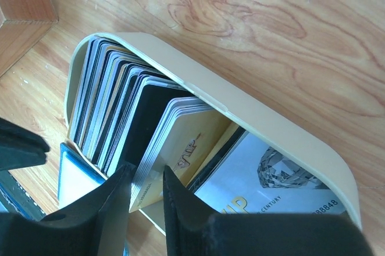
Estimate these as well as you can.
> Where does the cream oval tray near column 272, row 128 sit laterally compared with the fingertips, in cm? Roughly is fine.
Around 6 centimetres right.
